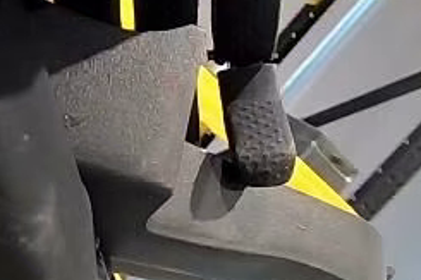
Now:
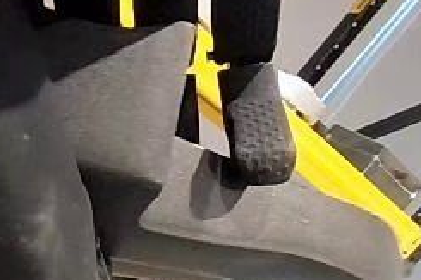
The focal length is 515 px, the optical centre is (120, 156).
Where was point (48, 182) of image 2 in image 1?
on the gripper
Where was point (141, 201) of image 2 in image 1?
on the gripper
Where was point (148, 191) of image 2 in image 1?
on the gripper
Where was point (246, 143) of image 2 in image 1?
on the gripper
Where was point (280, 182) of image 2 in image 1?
on the gripper
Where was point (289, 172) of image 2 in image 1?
on the gripper
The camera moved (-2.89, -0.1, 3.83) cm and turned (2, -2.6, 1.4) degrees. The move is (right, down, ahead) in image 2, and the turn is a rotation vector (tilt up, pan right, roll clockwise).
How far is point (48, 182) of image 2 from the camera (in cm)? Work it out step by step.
In image 1: it moves with the camera, so can't triangulate
Depth by eye ~ 6.6 cm
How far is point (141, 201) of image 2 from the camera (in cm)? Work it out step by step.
In image 1: it moves with the camera, so can't triangulate
Depth by eye ~ 8.0 cm
